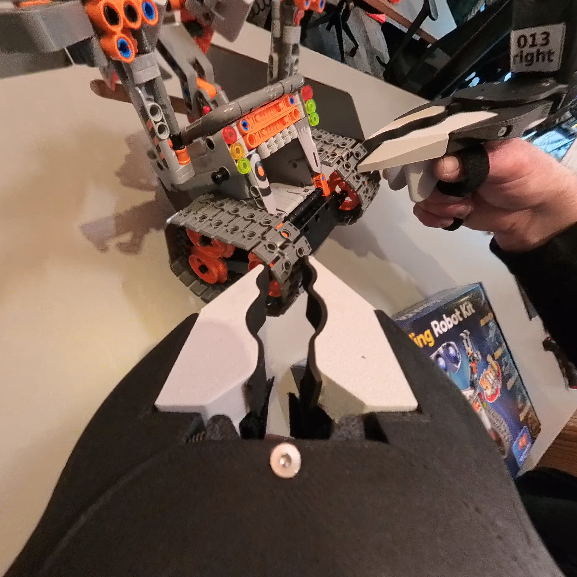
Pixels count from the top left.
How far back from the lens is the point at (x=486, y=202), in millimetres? Looks like 248 millimetres.
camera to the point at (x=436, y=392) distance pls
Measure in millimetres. Maybe 66 millimetres.
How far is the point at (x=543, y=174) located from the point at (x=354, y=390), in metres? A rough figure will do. approx 0.28 metres
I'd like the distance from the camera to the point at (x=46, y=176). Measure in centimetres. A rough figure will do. Roughly 20 centimetres.
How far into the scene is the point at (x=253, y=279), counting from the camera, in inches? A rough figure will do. Roughly 4 inches from the viewpoint.
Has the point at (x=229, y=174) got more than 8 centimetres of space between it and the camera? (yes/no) Yes
